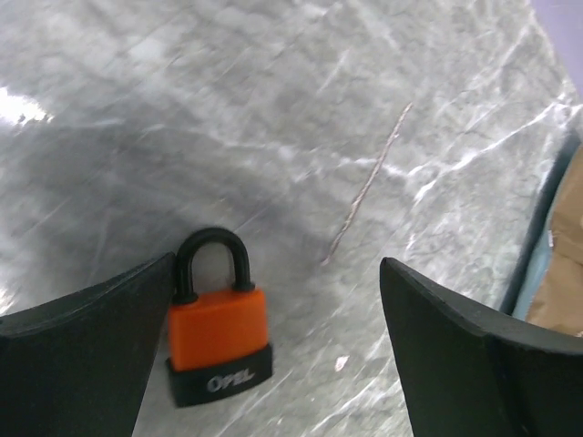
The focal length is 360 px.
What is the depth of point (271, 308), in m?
0.183
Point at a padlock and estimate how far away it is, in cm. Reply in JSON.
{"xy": [219, 319], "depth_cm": 14.8}
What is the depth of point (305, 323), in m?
0.196
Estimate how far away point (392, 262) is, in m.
0.135
